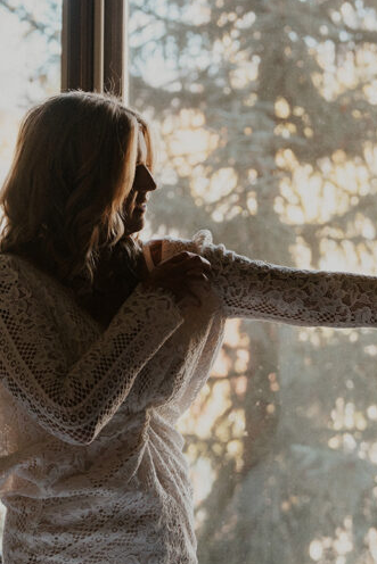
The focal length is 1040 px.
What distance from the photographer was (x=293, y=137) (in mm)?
2433

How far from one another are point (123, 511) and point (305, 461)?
76cm

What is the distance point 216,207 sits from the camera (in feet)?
8.14

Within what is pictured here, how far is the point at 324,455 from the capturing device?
2462 millimetres

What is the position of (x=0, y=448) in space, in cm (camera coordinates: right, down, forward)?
(-34, 30, 189)

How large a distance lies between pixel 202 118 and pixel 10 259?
89 cm

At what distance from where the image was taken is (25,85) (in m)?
2.60

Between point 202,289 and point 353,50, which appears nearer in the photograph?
point 202,289

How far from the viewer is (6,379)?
1.70 metres

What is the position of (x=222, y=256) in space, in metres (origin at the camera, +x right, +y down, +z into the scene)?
(0.06, -0.05, 1.89)

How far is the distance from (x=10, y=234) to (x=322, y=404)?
971mm

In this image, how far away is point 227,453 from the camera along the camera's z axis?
8.25 feet

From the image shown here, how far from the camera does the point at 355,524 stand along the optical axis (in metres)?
2.46

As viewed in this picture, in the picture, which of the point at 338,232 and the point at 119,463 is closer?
the point at 119,463

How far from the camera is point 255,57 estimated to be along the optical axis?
2.44 m

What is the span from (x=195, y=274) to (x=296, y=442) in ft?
2.68

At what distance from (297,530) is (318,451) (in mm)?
192

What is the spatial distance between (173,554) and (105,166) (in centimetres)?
69

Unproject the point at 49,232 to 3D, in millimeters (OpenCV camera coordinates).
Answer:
(-240, -85, 1782)

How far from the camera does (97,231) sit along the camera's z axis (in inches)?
69.7

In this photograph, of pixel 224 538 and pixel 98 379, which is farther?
pixel 224 538
